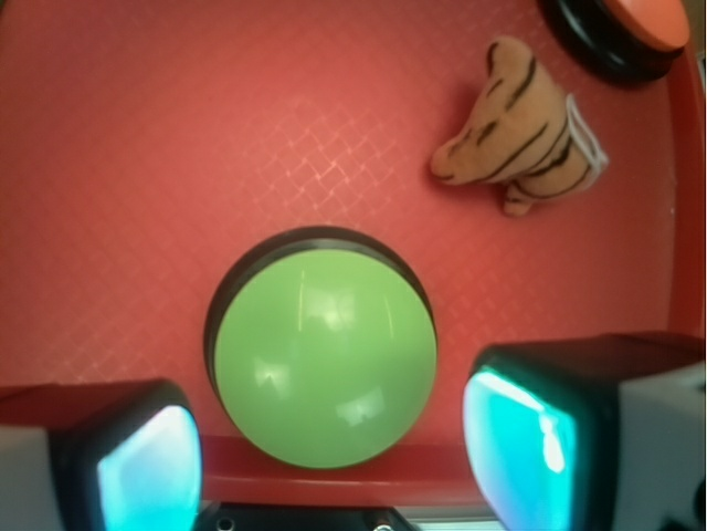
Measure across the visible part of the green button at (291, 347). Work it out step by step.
True size: about 7.6 cm
Opposite edges: (204, 347), (436, 347)
Size in the image = 436 - 204 = 232 px
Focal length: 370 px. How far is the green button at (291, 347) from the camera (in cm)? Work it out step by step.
Distance from the camera = focal length * true size / size in the image = 370 * 7.6 / 232 = 12.1 cm
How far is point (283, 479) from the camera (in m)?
0.134
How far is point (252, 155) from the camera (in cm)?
14.1
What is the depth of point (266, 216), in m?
0.143
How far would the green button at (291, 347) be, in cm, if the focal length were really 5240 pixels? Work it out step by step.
Distance from the camera = focal length * true size / size in the image = 5240 * 7.6 / 232 = 171.7 cm
